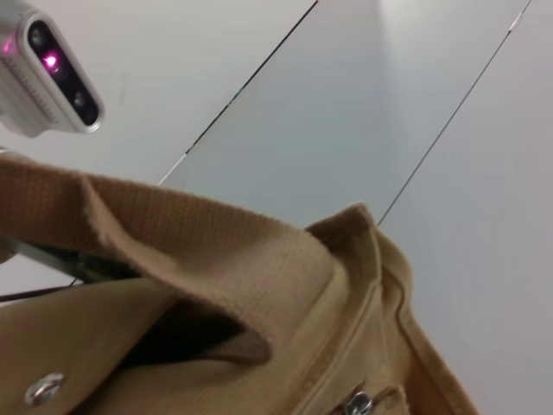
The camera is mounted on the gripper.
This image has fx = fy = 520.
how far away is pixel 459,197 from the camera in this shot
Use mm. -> 728
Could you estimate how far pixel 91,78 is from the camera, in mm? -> 763
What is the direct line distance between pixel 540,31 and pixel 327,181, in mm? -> 428
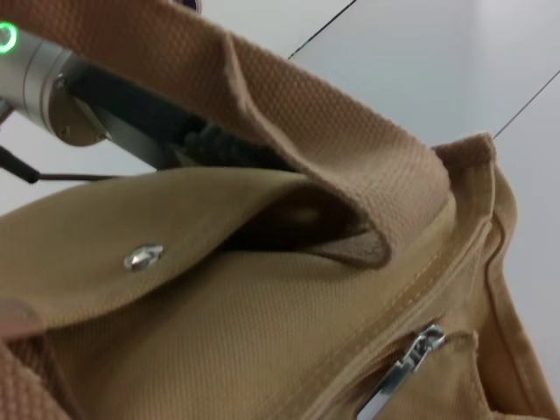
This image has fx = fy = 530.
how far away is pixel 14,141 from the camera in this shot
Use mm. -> 708
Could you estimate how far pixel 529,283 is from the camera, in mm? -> 635
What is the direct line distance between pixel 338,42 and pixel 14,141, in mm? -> 548
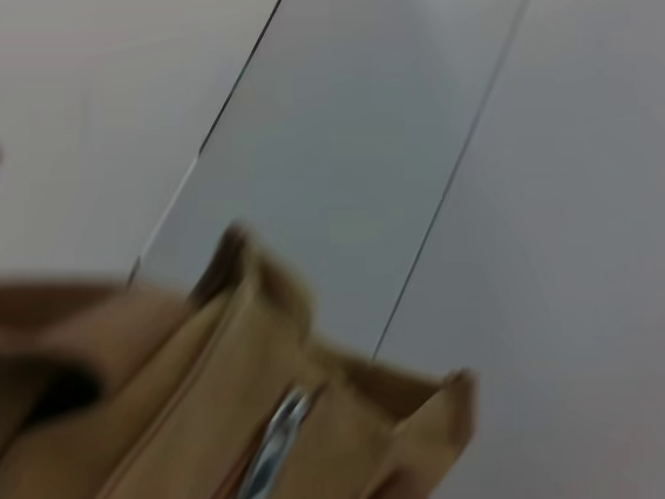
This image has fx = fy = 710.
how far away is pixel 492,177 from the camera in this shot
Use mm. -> 758
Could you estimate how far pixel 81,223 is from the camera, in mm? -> 870
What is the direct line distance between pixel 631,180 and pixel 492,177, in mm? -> 138
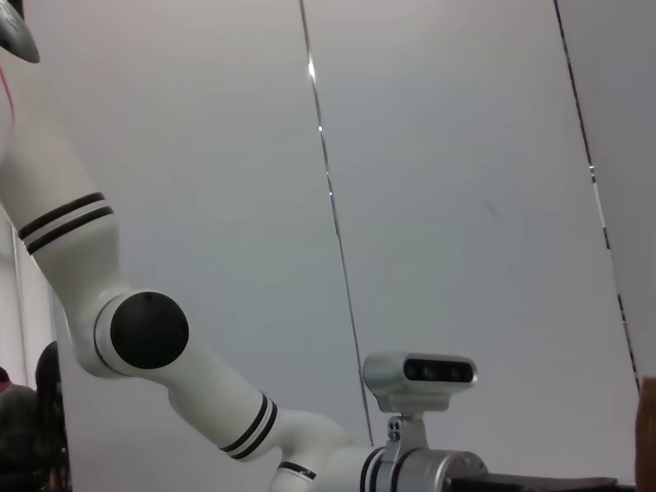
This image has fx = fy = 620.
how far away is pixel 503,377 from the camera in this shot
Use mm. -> 875
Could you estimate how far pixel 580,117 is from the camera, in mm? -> 957
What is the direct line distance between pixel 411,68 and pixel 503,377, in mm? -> 476
